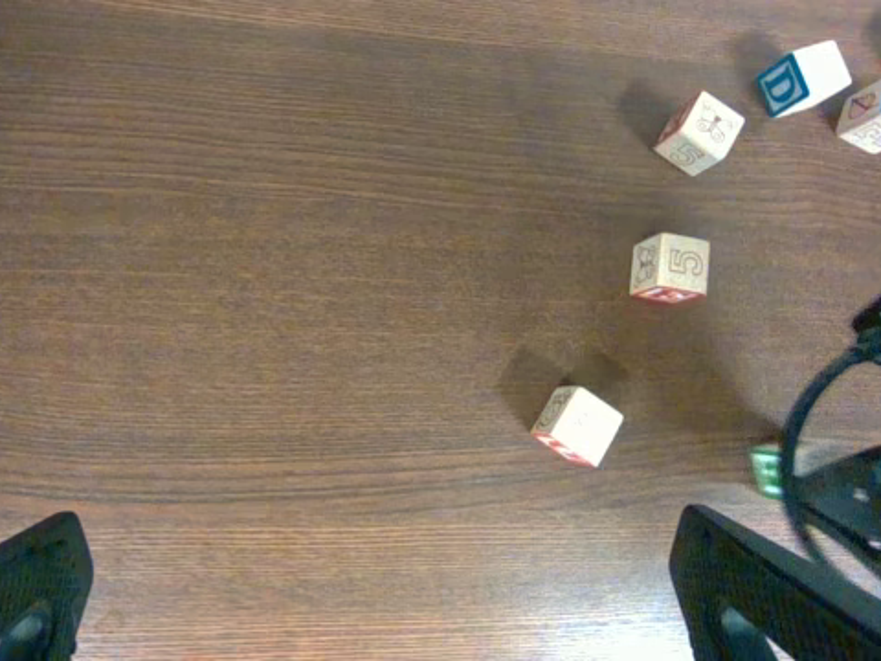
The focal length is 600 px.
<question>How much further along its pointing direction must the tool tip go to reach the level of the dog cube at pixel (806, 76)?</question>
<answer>12.3 inches</answer>
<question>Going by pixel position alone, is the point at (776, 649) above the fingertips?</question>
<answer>no</answer>
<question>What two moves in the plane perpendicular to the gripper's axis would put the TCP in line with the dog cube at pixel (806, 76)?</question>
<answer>9.9 inches to the right, 2.1 inches up</answer>
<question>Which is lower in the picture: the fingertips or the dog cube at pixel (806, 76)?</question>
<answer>the fingertips</answer>
